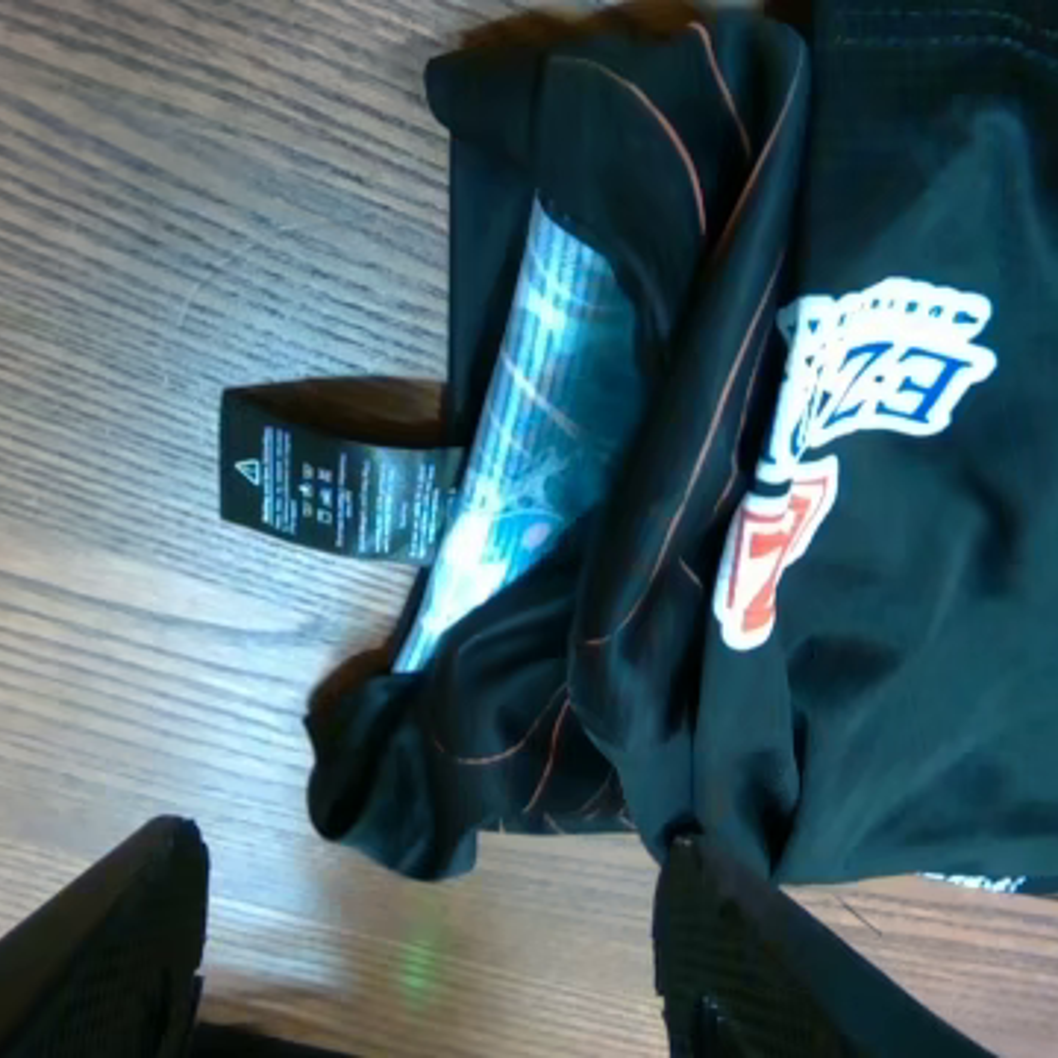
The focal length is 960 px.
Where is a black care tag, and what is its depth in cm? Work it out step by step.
Position in the image: (354, 498)
Edge pixels: (222, 454), (449, 516)
Size in the image = √((449 − 222)² + (516 − 454)²) = 235 px
Actual size ≈ 4.4 cm
Distance from the camera = focal length × actual size / size in the image = 960 × 4.4 / 235 = 18.0 cm
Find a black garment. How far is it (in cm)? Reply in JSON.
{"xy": [1053, 686], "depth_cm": 18.0}
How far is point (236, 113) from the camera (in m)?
0.14
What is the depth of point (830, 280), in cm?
12.0
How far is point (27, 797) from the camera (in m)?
0.26
